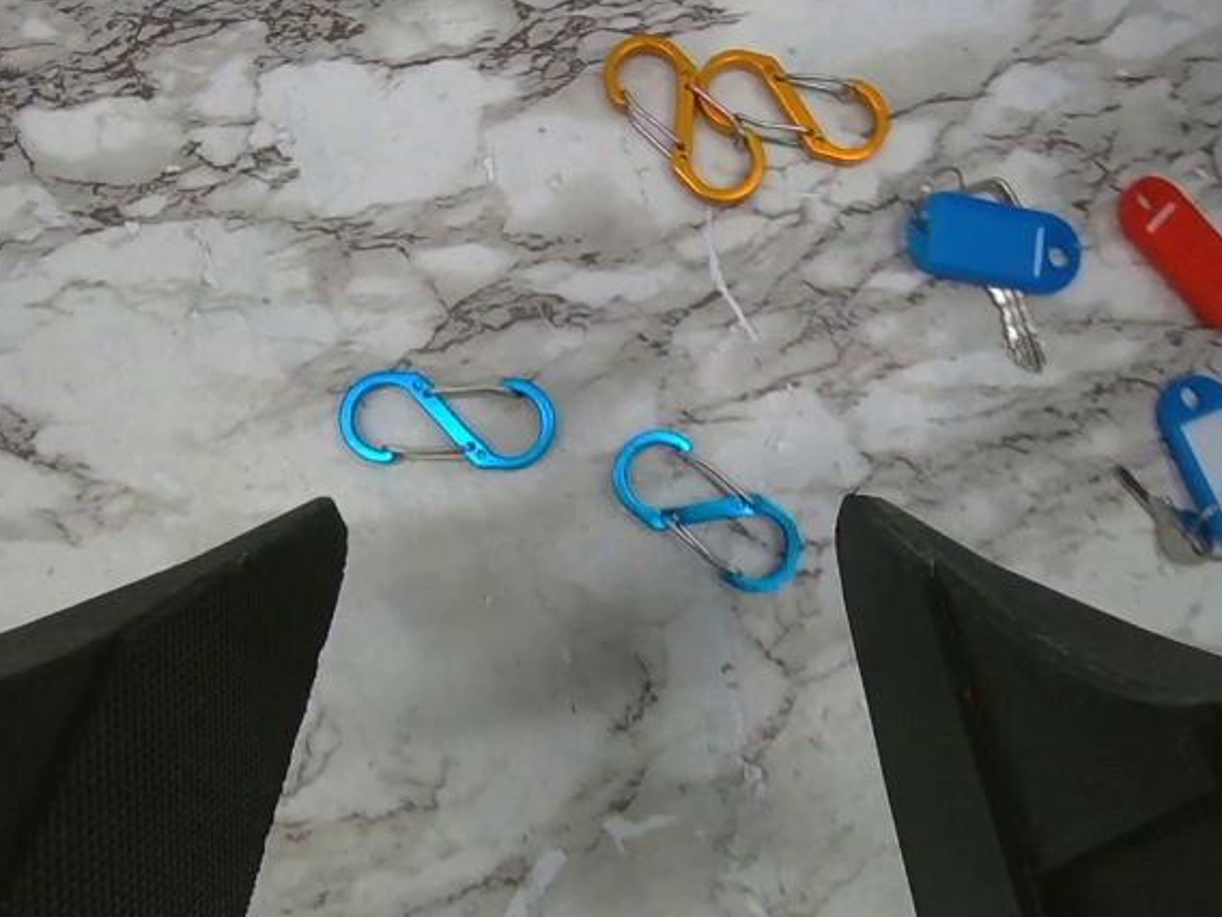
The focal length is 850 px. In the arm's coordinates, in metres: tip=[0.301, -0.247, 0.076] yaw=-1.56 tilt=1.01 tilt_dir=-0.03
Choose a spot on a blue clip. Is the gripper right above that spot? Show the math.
Blue clip: at (741, 506)
Going straight down, the gripper lands at: (583, 519)
Gap right in the picture ≈ 0.038 m
Gap up in the picture ≈ 0.004 m
Picture right, in the arm's axes = (cos(yaw), sin(yaw)) = (cos(-1.56), sin(-1.56)) = (0.011, -1.000)
Picture up, in the arm's axes = (-sin(yaw), cos(yaw)) = (1.000, 0.011)
Move = gap right · picture right + gap up · picture up = 0.038 · (0.011, -1.000) + 0.004 · (1.000, 0.011) = (0.004, -0.038) m
Target = tip + move = (0.301, -0.247) + (0.004, -0.038) = (0.305, -0.285) m
Length of the move = √(0.004² + (-0.038)²) = 0.038 m
Lined up (within 0.02 m)? 0.038 ≥ 0.02, so no
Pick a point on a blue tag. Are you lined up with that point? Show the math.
Blue tag: at (975, 240)
Going straight down, the gripper lands at: (583, 519)
Gap right in the picture ≈ 0.101 m
Gap up in the picture ≈ 0.071 m
Picture right, in the arm's axes = (cos(yaw), sin(yaw)) = (cos(-1.56), sin(-1.56)) = (0.011, -1.000)
Picture up, in the arm's axes = (-sin(yaw), cos(yaw)) = (1.000, 0.011)
Move = gap right · picture right + gap up · picture up = 0.101 · (0.011, -1.000) + 0.071 · (1.000, 0.011) = (0.072, -0.100) m
Target = tip + move = (0.301, -0.247) + (0.072, -0.100) = (0.373, -0.347) m
Length of the move = √(0.072² + (-0.100)²) = 0.123 m
Lined up (within 0.02 m)? 0.123 ≥ 0.02, so no
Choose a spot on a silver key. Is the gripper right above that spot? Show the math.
Silver key: at (1175, 541)
Going straight down, the gripper lands at: (583, 519)
Gap right in the picture ≈ 0.155 m
Gap up in the picture ≈ -0.007 m
Picture right, in the arm's axes = (cos(yaw), sin(yaw)) = (cos(-1.56), sin(-1.56)) = (0.011, -1.000)
Picture up, in the arm's axes = (-sin(yaw), cos(yaw)) = (1.000, 0.011)
Move = gap right · picture right + gap up · picture up = 0.155 · (0.011, -1.000) + (-0.007) · (1.000, 0.011) = (-0.005, -0.155) m
Target = tip + move = (0.301, -0.247) + (-0.005, -0.155) = (0.296, -0.402) m
Length of the move = √((-0.005)² + (-0.155)²) = 0.155 m
Lined up (within 0.02 m)? 0.155 ≥ 0.02, so no
